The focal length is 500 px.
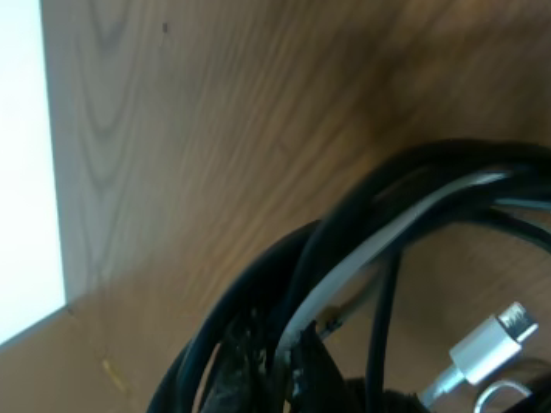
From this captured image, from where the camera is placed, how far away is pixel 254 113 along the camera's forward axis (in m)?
0.31

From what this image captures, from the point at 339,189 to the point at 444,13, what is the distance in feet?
0.38

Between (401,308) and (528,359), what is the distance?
71mm

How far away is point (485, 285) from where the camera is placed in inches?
9.87

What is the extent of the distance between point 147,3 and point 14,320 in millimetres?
729

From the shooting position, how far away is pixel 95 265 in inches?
27.30

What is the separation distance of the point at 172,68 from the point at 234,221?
0.12 m

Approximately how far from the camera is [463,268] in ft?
0.84

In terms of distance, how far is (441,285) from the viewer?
0.27m

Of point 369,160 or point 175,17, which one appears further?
point 175,17

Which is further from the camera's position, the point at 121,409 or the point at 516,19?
the point at 121,409

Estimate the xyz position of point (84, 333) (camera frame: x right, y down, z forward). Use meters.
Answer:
(-0.361, 0.240, 0.939)

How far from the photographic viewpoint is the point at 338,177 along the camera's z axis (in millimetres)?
286

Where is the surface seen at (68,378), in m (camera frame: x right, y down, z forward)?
(-0.376, 0.313, 0.904)

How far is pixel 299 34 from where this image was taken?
10.14 inches

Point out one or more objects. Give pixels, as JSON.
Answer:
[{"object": "white cord", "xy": [384, 235]}, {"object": "silver plug", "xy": [486, 344]}]

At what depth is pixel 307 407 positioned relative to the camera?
70 mm

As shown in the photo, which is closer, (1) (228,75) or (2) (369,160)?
(2) (369,160)
